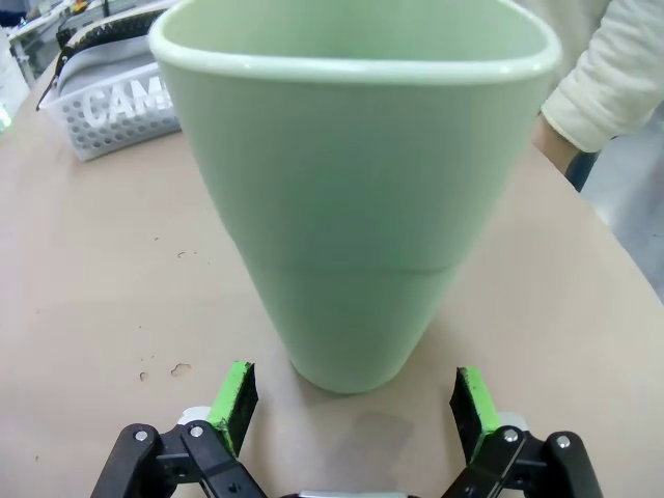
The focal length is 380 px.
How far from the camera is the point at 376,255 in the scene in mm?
78

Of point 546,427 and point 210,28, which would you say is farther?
point 546,427

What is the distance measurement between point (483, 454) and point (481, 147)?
7.7 cm

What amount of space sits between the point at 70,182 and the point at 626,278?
46.1 centimetres

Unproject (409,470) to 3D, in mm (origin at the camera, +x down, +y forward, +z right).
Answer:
(96, 148, 34)

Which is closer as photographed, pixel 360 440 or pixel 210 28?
pixel 210 28

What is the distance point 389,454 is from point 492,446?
7.9 centimetres

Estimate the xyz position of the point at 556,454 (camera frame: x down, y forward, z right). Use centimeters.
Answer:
(5.2, 7.6, 5.8)

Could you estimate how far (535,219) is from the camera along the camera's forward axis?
24.2 cm

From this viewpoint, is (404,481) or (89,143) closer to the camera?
(404,481)

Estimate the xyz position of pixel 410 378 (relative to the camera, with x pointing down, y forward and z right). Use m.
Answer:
(0.060, 0.176, 0.038)

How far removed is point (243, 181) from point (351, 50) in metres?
0.070

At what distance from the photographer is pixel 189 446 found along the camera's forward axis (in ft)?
0.290

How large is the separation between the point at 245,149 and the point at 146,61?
316 millimetres

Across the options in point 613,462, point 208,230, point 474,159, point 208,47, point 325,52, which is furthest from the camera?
point 208,230

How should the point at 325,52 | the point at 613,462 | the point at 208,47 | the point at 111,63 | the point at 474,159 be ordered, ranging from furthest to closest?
the point at 111,63
the point at 613,462
the point at 325,52
the point at 208,47
the point at 474,159

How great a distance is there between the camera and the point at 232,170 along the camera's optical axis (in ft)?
0.217

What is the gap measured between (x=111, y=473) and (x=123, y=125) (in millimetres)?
300

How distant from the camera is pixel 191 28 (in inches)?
2.69

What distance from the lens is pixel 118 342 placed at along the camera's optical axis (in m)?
0.186

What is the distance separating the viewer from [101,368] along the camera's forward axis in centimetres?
17.7

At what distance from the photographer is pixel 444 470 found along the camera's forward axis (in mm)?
147

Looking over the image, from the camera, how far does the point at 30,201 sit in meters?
0.268
